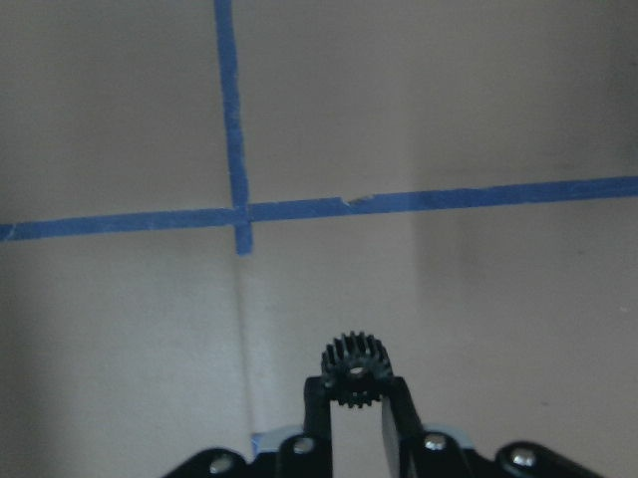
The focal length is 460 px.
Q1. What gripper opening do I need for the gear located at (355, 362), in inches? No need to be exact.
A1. 1 in

